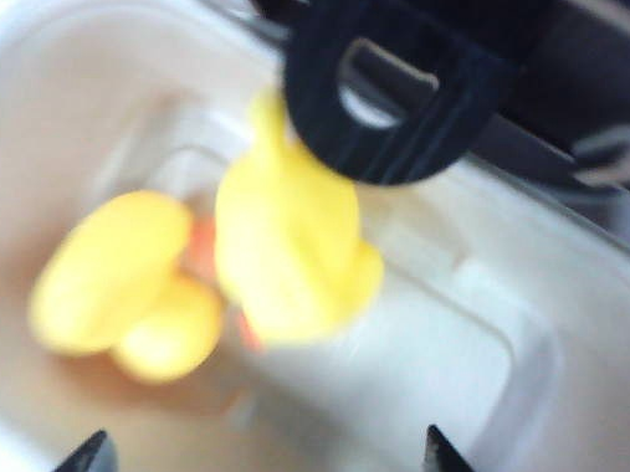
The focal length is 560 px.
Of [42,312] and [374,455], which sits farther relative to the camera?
[374,455]

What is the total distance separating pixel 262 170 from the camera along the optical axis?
0.126 metres

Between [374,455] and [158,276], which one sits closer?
[158,276]

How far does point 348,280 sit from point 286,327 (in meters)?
0.020

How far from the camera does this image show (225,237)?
134mm

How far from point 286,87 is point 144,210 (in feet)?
0.202

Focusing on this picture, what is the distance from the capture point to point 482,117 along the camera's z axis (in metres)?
0.089

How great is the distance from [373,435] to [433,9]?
128mm

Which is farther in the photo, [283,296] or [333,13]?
[283,296]

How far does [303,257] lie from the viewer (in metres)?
0.133

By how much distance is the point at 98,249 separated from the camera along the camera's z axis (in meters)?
0.138

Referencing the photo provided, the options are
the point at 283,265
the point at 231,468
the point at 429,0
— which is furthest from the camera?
the point at 231,468

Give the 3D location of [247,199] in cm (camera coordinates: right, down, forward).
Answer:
(-1.5, -0.8, 12.9)

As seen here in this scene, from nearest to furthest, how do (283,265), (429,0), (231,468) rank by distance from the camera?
(429,0) < (283,265) < (231,468)

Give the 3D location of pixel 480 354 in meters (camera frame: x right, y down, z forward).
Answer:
(0.049, 0.035, 0.167)

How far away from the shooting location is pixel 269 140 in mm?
126

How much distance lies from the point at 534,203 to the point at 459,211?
0.093 ft

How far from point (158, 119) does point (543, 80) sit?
0.393 ft

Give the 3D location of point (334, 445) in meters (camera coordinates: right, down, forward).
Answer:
(0.006, 0.064, 0.175)

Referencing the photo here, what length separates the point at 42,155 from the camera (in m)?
0.159

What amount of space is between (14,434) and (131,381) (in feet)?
0.104

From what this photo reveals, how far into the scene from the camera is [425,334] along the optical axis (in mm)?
169

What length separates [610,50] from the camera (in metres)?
0.072
